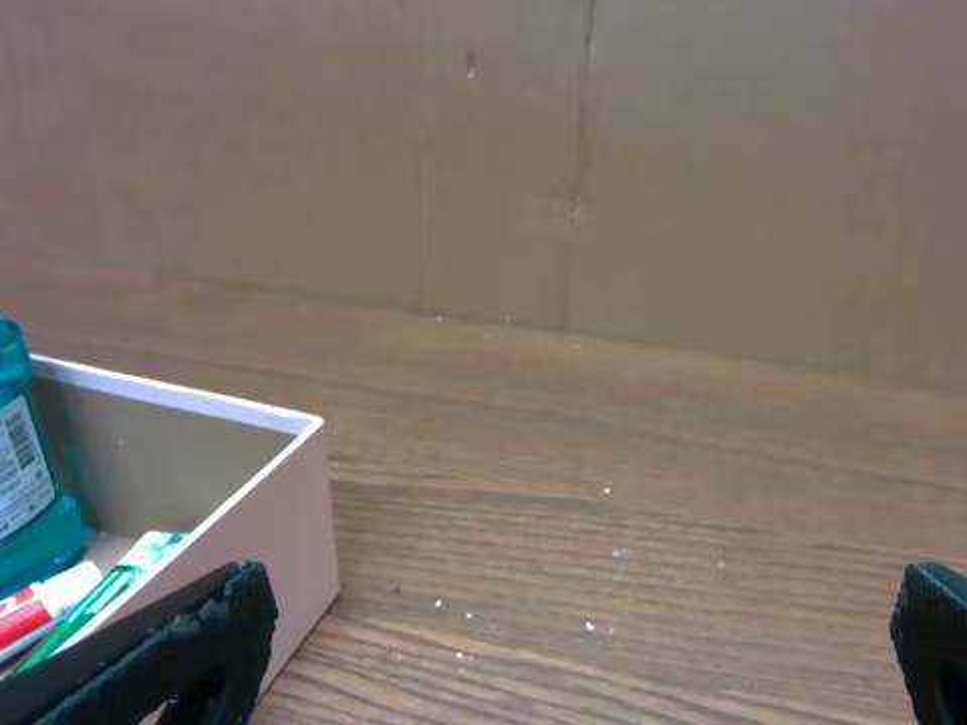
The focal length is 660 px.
In the direction the gripper is pointing, how far off is the red-and-white tube?
Answer:
Roughly 4.9 inches
In the direction the gripper is pointing, how far off is the blue mouthwash bottle?
Answer:
Roughly 6.1 inches
In the direction the gripper is pointing, how far off is the box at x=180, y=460?
Answer:
Roughly 7.5 inches
You're looking through the wrist camera. How would you move to aim straight at the red-and-white tube?
Answer:
Left: 9.3 inches, down: 5.5 inches
